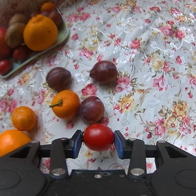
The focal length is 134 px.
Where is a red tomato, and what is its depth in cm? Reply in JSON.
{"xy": [99, 137], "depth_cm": 12.0}
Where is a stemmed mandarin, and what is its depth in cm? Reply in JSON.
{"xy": [65, 104], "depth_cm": 17.4}
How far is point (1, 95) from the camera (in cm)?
23.0
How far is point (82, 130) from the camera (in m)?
0.192
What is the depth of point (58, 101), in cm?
17.5
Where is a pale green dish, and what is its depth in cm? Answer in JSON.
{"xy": [63, 36], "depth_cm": 23.2}
